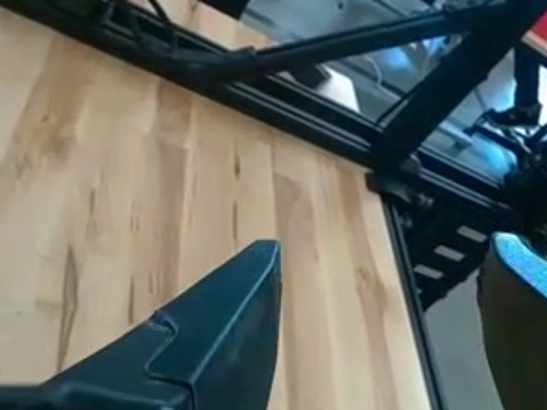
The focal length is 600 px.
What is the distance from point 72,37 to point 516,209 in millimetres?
565

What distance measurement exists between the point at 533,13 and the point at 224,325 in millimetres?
564

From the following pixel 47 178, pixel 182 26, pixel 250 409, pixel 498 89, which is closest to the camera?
pixel 250 409

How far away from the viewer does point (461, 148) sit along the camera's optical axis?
106.71 inches

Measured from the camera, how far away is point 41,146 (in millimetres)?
454

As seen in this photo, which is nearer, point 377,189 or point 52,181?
point 52,181

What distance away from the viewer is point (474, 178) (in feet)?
2.481

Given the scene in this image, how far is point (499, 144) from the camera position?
278.2 centimetres

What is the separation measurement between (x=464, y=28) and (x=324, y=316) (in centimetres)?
30.4

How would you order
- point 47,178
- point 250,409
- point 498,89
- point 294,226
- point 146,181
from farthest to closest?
point 498,89
point 294,226
point 146,181
point 47,178
point 250,409

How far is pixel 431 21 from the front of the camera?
55.4 cm

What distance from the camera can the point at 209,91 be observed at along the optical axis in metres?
0.601

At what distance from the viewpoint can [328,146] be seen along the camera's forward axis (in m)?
0.659

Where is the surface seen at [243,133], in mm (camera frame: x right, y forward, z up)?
(-29, 597, 71)

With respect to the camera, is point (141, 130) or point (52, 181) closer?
point (52, 181)

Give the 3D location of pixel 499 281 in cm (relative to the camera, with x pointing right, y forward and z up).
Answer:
(3.6, 9.4, -1.2)

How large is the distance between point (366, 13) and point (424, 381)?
283.9cm

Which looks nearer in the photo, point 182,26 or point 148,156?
point 148,156

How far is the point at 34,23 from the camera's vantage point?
0.536 m

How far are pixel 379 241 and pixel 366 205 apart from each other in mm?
47

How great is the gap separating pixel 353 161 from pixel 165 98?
22.6cm

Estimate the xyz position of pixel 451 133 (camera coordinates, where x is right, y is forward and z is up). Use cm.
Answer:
(85.3, 278.0, 34.0)

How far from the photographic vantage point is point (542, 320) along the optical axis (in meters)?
0.080
